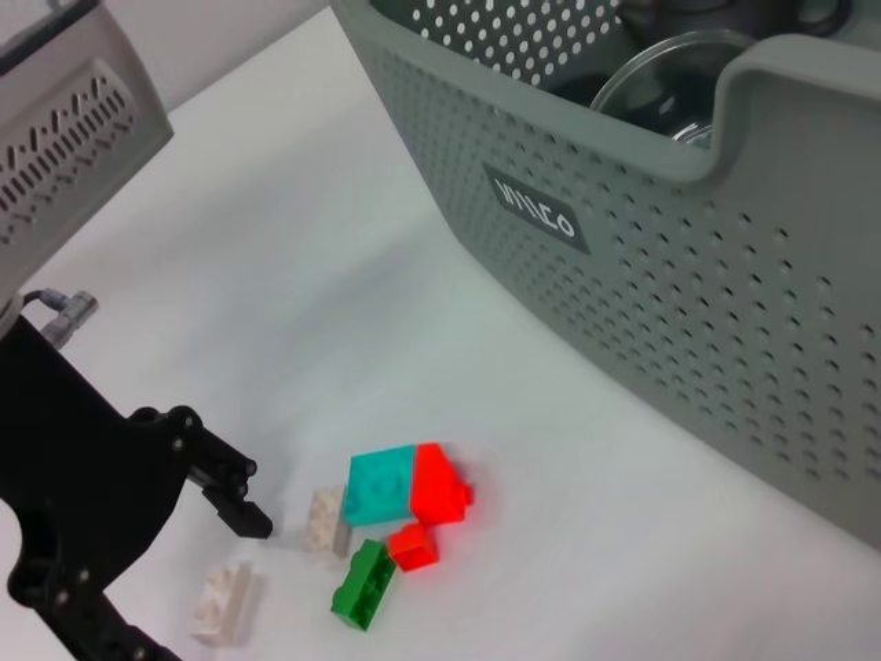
- Which is narrower when measured in real life, the red block seen at (410,547) or the teal block seen at (380,475)?
= red block
- in terms of distance from the camera, is the teal block seen at (380,475) farther or closer than the grey-green storage bin seen at (710,276)?
= farther
- In this photo, with respect to the red block seen at (410,547), does the grey-green storage bin seen at (710,276) appear left or right?
= right
- To reach the red block seen at (410,547), which is stationary, would the grey-green storage bin seen at (710,276) move closer to the camera or farther from the camera?
= farther
- Which horizontal direction in the frame leads the grey-green storage bin seen at (710,276) to the teal block seen at (380,475)?
= left
